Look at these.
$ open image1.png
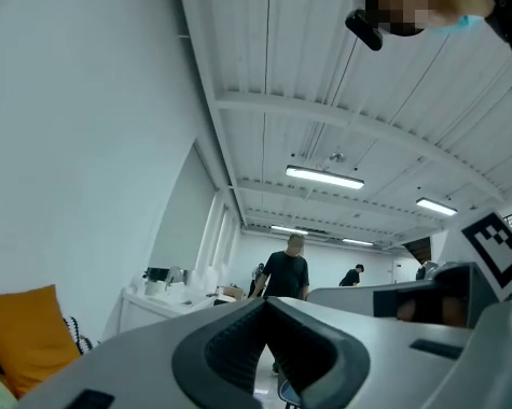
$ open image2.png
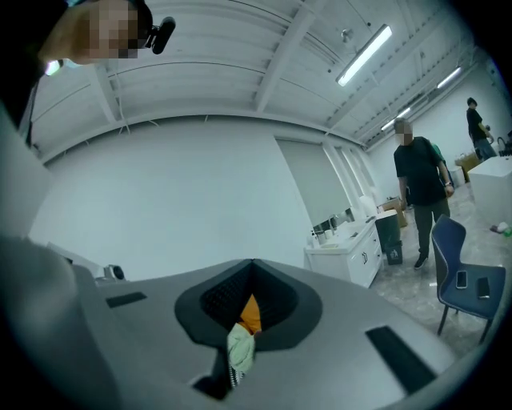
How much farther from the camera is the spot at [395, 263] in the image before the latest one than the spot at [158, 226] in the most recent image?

333 centimetres.

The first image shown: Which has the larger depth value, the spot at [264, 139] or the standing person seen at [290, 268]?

The spot at [264, 139].

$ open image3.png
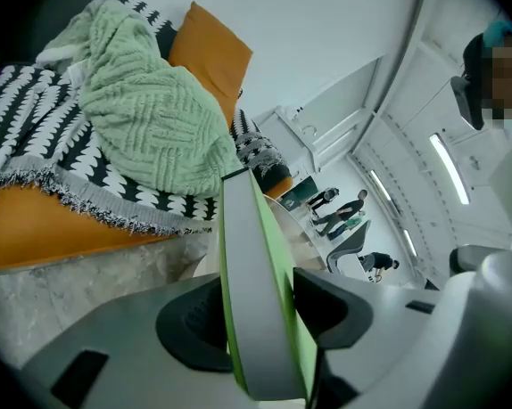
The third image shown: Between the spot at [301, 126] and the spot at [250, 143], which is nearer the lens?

The spot at [250, 143].

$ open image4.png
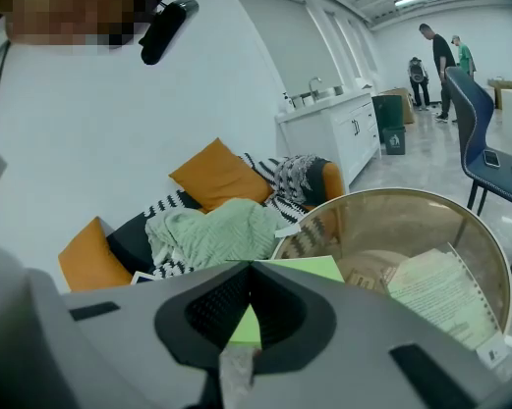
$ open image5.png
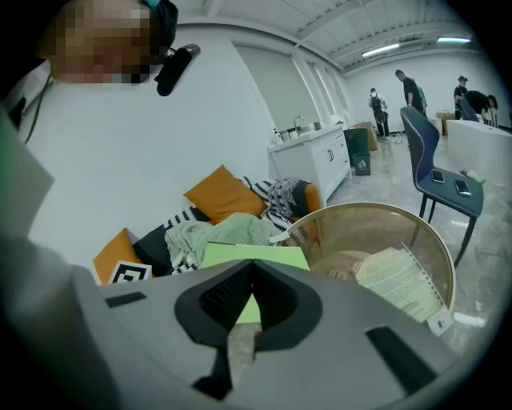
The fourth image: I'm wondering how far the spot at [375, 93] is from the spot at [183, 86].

361 centimetres.

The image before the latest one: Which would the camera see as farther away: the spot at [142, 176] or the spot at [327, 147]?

The spot at [327, 147].

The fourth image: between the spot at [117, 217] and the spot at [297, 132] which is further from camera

The spot at [297, 132].

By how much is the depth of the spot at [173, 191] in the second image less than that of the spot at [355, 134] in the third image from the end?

205 centimetres.

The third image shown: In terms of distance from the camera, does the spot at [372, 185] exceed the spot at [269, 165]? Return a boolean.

True

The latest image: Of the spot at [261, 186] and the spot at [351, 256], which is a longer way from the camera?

The spot at [261, 186].

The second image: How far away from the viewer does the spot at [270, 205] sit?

130 centimetres.

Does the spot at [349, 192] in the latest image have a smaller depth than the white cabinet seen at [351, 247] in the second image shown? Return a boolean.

False

